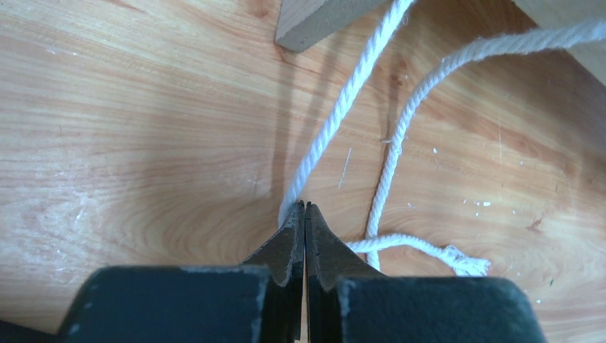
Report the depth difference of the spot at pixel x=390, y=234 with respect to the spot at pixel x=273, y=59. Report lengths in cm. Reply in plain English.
Taking the spot at pixel x=273, y=59 as the reference, the spot at pixel x=390, y=234 is farther away by 3.9 cm.
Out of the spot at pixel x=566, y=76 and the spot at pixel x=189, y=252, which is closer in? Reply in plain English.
The nearer to the camera, of the spot at pixel x=566, y=76 and the spot at pixel x=189, y=252, is the spot at pixel x=189, y=252.
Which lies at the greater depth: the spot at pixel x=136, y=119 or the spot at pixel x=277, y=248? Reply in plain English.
For the spot at pixel x=136, y=119 versus the spot at pixel x=277, y=248, the deeper object is the spot at pixel x=136, y=119.
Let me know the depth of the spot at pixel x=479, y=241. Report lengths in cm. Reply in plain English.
Seen from the camera, the spot at pixel x=479, y=241 lies at a depth of 22.7 cm.
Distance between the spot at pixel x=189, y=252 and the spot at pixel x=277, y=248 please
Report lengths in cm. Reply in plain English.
The actual distance between the spot at pixel x=189, y=252 and the spot at pixel x=277, y=248 is close to 5.8 cm.
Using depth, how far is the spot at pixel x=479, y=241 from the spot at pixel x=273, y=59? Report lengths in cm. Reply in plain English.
The spot at pixel x=479, y=241 and the spot at pixel x=273, y=59 sit about 19.5 cm from each other.
